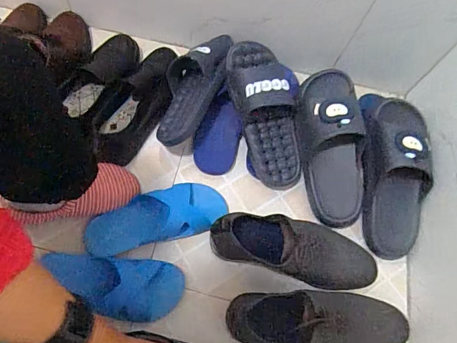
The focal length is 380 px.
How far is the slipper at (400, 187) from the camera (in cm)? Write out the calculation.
Opposite edges: (394, 98), (397, 259)
Actual span across the view ≈ 28.4 cm
Span in pixels = √((397 - 394)² + (259 - 98)²) = 161 px
Distance from the camera = focal length × actual span / span in pixels = 380 × 28.4 / 161 = 67.0 cm
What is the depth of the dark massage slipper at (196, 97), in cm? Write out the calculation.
Opposite edges: (229, 36), (167, 148)
Actual span across the view ≈ 26.2 cm
Span in pixels = √((229 - 167)² + (148 - 36)²) = 128 px
Distance from the camera = focal length × actual span / span in pixels = 380 × 26.2 / 128 = 77.8 cm
